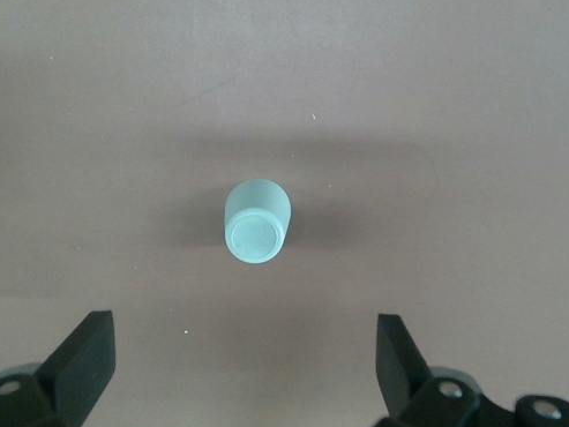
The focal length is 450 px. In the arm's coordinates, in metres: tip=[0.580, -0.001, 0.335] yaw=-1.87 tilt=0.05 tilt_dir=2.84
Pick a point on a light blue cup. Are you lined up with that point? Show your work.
Light blue cup: at (257, 205)
Where the gripper would land: (267, 166)
Offset right in the image: about -0.008 m
Offset up in the image: about -0.025 m
Image right, in the arm's axes = (cos(yaw), sin(yaw)) = (cos(-1.87), sin(-1.87)) = (-0.295, -0.956)
Image up, in the arm's axes = (-sin(yaw), cos(yaw)) = (0.956, -0.295)
Move = offset right * image right + offset up * image up = -0.008 * (-0.295, -0.956) + (-0.025) * (0.956, -0.295) = (-0.022, 0.015) m
Goal = tip + move = (0.580, -0.001) + (-0.022, 0.015) = (0.558, 0.014) m
Length of the move = sqrt((-0.022)^2 + 0.015^2) = 0.027 m
Lined up (within 0.02 m)? 0.027 >= 0.02, so no
